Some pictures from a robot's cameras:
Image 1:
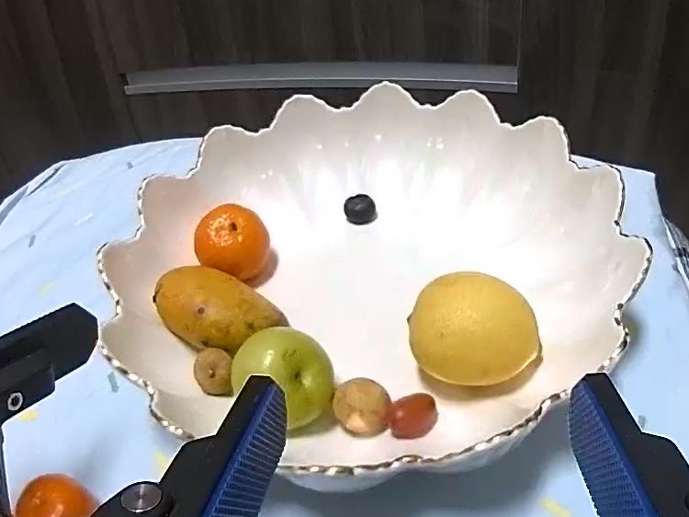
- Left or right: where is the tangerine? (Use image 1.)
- Left.
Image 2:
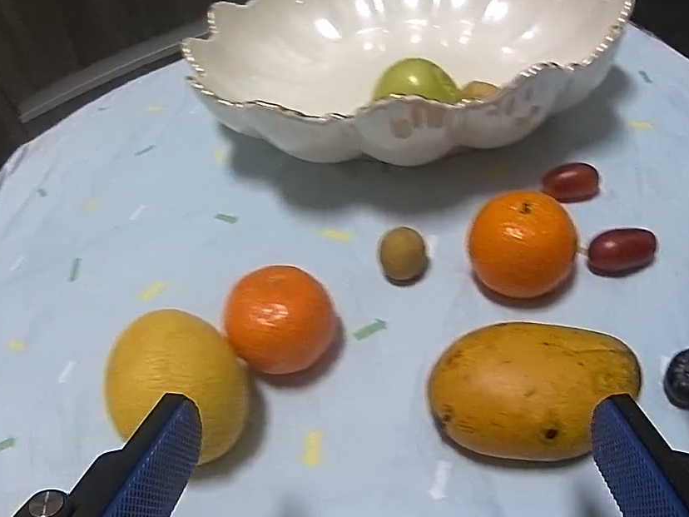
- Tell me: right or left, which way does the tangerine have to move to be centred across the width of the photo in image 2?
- Left.
